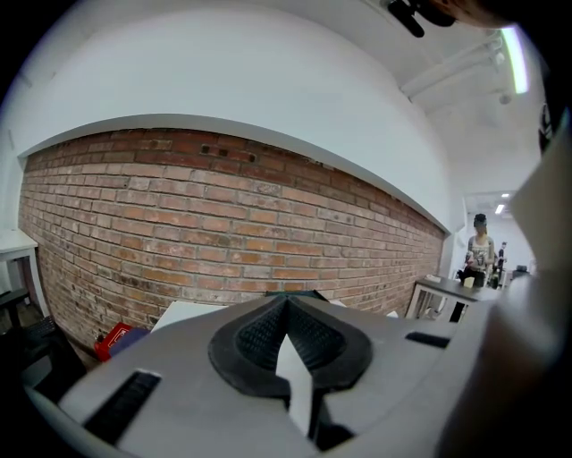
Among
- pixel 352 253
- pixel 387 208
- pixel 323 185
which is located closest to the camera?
pixel 323 185

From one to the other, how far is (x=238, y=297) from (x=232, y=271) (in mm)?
121

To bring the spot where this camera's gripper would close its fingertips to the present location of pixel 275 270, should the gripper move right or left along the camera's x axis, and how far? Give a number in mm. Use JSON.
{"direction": "left", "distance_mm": 54}

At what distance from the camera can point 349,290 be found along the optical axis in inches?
28.68

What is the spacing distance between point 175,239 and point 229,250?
220 mm

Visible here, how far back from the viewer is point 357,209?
721mm

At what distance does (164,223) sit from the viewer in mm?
421

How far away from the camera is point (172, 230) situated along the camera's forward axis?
17.05 inches

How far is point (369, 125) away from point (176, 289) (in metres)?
1.239

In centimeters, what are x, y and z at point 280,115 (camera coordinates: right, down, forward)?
(-2.2, -41.3, 40.8)

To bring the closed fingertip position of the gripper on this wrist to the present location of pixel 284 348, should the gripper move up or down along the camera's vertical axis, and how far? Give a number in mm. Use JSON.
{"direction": "down", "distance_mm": 335}

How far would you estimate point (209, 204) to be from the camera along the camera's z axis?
47.9cm

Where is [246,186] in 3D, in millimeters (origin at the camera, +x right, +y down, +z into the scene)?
(-162, -172, 523)

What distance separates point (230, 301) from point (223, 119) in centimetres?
69.7

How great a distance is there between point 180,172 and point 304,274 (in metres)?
0.699

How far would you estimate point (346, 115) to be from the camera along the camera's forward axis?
51.3 cm

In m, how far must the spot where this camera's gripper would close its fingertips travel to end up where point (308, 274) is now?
0.554

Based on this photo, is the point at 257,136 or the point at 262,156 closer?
the point at 257,136

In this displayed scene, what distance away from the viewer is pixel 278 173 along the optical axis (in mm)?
564

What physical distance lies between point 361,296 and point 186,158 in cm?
120.7

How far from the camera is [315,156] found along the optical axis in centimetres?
53.5

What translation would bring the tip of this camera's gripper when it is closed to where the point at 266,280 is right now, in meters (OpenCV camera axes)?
(-0.093, 0.171, 0.453)

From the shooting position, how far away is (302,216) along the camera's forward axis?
608mm

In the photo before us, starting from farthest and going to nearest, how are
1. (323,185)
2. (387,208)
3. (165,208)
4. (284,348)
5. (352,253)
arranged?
(387,208) > (352,253) > (323,185) > (165,208) > (284,348)

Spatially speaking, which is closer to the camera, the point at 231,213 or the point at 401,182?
the point at 231,213

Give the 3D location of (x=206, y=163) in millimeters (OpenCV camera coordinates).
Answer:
(-319, -265, 467)

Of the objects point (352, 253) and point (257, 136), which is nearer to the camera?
point (257, 136)
